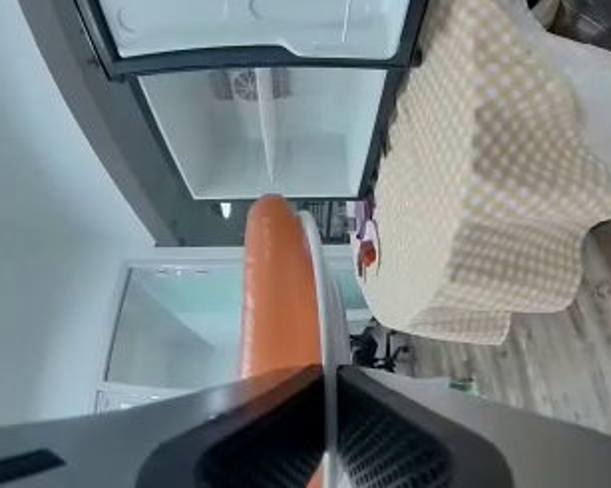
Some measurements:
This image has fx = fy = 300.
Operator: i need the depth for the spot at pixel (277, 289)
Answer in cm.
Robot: Approx. 12.4 cm.
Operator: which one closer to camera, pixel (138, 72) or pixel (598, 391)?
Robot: Pixel (138, 72).
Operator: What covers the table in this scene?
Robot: A checked tablecloth
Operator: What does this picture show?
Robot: A gripper holds an object with a pale rim in a room with a cloth-covered table and an open fridge-like appliance, seen sideways.
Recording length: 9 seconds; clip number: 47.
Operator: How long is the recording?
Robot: The recording is 9 seconds long.
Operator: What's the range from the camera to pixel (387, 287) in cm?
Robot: Approx. 62.6 cm.
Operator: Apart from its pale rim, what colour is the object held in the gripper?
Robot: Orange
